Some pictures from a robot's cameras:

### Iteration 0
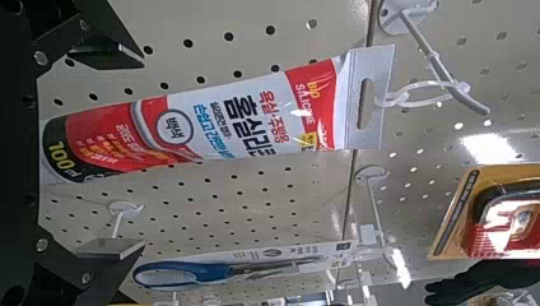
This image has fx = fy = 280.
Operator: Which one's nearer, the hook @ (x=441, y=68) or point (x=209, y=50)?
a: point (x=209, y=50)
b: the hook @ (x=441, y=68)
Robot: b: the hook @ (x=441, y=68)
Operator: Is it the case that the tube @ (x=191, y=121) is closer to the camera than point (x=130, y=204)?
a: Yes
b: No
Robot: a: Yes
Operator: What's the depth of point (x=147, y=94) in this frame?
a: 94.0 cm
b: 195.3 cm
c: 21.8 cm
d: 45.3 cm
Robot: c: 21.8 cm
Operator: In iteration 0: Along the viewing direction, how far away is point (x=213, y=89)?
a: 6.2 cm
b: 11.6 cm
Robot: b: 11.6 cm
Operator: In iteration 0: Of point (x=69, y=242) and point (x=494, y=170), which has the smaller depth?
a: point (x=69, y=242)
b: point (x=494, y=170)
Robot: b: point (x=494, y=170)

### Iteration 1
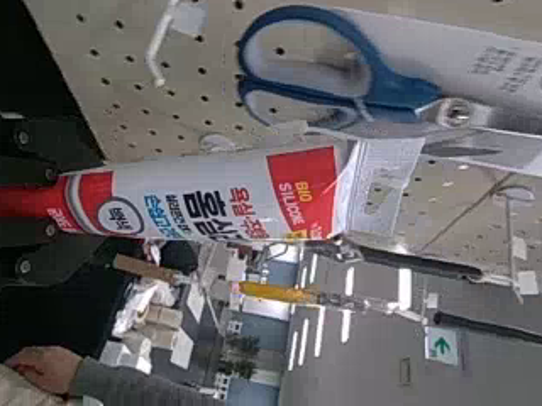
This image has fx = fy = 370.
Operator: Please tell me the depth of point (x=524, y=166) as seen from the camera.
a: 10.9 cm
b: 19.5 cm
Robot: b: 19.5 cm
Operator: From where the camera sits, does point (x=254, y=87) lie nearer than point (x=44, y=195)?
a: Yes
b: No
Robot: b: No

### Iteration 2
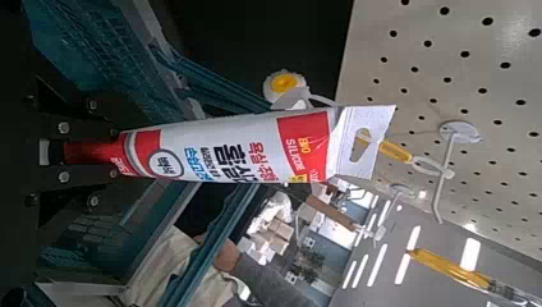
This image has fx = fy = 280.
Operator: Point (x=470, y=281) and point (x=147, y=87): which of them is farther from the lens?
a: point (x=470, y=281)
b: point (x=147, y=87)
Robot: a: point (x=470, y=281)
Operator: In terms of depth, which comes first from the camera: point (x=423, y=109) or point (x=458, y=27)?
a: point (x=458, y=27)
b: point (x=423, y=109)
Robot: a: point (x=458, y=27)
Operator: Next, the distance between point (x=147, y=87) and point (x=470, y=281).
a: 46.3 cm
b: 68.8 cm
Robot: a: 46.3 cm
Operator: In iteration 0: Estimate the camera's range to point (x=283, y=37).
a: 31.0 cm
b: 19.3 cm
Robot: b: 19.3 cm
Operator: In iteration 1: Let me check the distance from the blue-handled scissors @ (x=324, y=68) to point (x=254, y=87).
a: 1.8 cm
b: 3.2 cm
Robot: b: 3.2 cm
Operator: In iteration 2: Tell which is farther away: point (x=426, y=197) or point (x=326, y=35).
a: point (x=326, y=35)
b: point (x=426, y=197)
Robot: b: point (x=426, y=197)
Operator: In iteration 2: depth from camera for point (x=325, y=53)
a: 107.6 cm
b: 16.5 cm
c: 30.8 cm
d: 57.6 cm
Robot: c: 30.8 cm
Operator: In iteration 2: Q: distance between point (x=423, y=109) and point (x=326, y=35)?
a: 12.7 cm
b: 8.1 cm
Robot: a: 12.7 cm
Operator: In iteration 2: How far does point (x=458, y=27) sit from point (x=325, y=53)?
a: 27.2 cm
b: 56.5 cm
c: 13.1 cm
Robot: c: 13.1 cm
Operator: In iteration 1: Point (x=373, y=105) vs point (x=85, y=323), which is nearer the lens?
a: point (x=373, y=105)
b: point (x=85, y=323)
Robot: a: point (x=373, y=105)
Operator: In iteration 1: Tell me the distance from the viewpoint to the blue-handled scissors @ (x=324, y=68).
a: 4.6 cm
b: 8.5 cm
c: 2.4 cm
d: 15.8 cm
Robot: d: 15.8 cm
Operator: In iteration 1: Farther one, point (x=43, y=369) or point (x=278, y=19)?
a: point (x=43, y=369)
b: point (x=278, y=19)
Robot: a: point (x=43, y=369)
